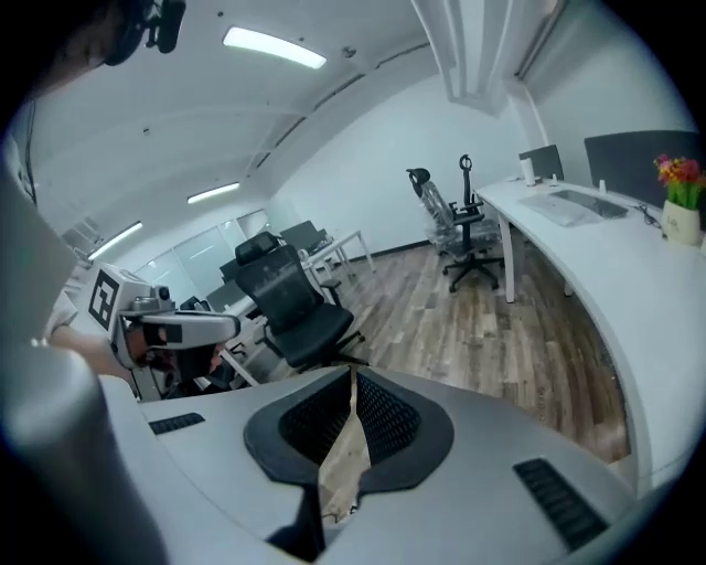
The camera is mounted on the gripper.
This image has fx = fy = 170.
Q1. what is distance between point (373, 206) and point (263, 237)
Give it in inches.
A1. around 89.2 inches

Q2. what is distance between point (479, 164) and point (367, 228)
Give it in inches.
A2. around 85.0 inches

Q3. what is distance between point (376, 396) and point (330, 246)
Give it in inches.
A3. around 84.8 inches

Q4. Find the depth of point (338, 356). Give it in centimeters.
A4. around 120.6 centimeters

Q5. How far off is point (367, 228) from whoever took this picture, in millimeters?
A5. around 3180 millimeters

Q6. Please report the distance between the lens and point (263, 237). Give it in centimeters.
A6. around 119.8 centimeters

